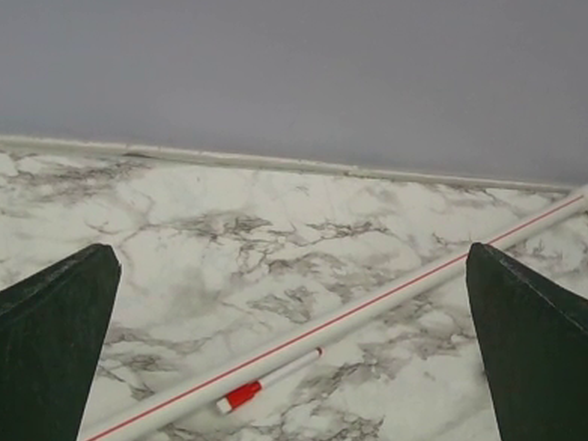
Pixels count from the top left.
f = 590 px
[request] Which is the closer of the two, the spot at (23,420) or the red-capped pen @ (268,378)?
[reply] Going with the spot at (23,420).
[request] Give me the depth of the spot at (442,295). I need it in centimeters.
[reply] About 66 centimeters from the camera.
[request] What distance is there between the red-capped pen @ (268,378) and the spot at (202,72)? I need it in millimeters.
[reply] Close to 289 millimeters.
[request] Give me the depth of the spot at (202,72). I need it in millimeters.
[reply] I'd estimate 561 millimeters.
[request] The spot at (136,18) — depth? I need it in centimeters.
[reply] I'd estimate 50 centimeters.
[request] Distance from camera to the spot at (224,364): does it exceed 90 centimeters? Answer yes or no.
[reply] no
